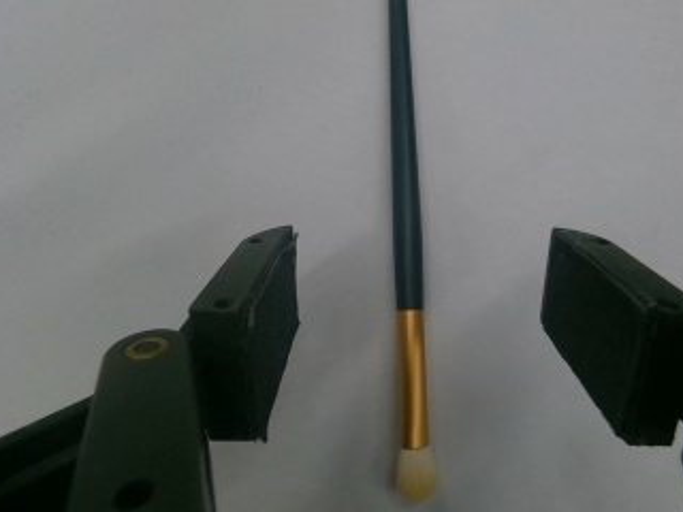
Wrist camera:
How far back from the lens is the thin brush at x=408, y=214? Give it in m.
0.131

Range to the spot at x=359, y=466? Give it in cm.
12.6

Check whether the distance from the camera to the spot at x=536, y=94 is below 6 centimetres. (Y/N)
N

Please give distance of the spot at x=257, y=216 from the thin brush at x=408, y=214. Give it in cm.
4.3

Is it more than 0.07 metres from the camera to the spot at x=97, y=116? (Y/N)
Y

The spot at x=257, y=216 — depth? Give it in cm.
13.5

